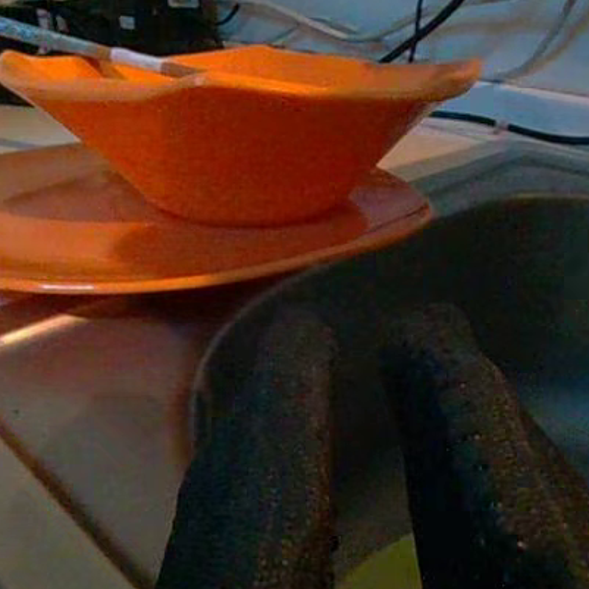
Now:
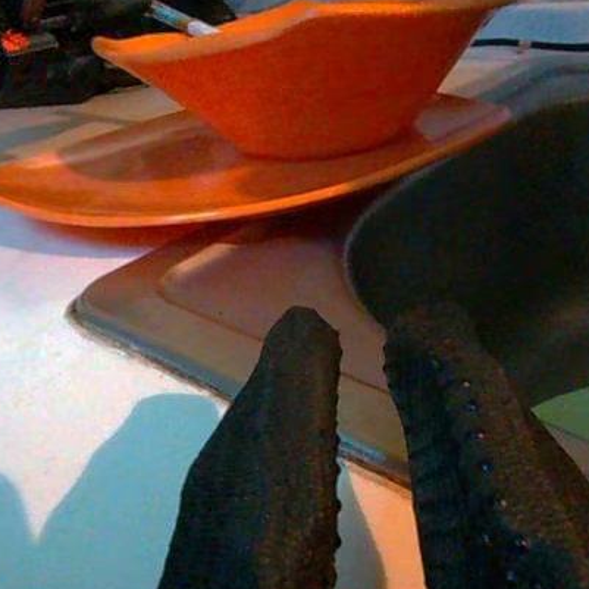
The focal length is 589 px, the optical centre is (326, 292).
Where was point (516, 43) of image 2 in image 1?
[492, 123]
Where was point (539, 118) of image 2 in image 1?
[490, 210]
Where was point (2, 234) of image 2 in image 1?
out of view
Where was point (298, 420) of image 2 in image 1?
on the gripper
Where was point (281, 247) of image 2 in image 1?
[130, 332]
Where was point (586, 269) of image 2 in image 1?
[523, 372]
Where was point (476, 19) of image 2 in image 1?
[400, 110]
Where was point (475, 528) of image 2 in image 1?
on the gripper
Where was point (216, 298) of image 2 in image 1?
[17, 392]
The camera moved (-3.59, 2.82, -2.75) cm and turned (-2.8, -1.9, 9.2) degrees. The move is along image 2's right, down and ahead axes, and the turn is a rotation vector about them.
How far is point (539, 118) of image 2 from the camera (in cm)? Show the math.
In image 1: (490, 210)
Lens distortion: small
Without the rotation = (490, 210) rotated by (2.8, 1.9, -9.2) degrees = (495, 152)
Shift in x = 495 - 539 = -44 px
Pixels from centre = 495 - 326 = 169 px
Depth = (focal length * move right - pixels from centre * move ahead) / shift = (589 * (-3.59) - 169 * (-2.75)) / (-44) = (-2114.51 - (-464.75)) / (-44) = -1649.76 / (-44) = 37.5 cm
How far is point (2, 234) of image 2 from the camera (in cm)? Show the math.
In image 1: out of view, so can't triangulate
Depth by eye ~ 25.8 cm
